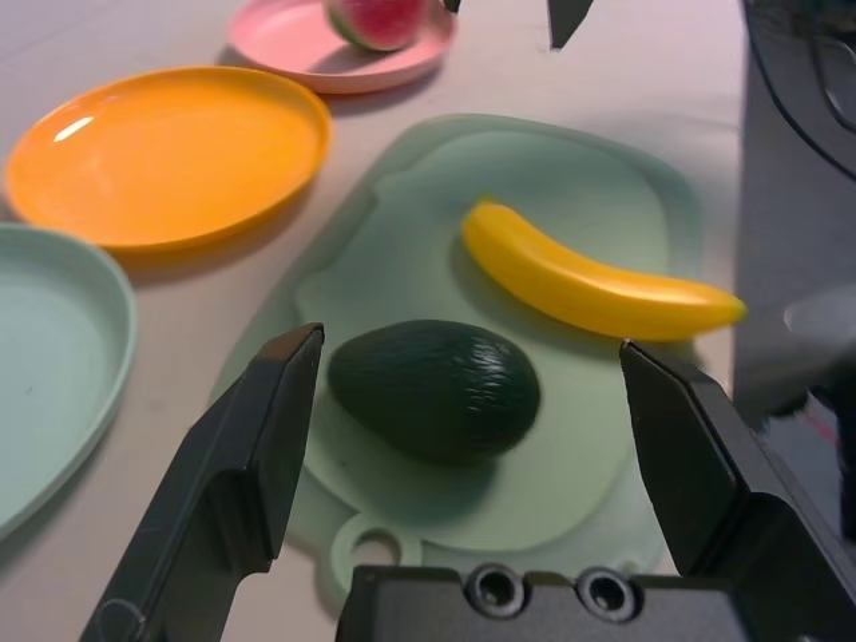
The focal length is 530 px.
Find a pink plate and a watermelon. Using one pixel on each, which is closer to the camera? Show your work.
Pink plate: at (289, 34), depth ≈ 47.0 cm
Watermelon: at (379, 20), depth ≈ 41.8 cm
Compare the depths: 41.8 < 47.0
Closer to the camera: watermelon
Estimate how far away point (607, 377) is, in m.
0.257
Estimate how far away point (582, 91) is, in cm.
43.0
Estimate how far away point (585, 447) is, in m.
0.234
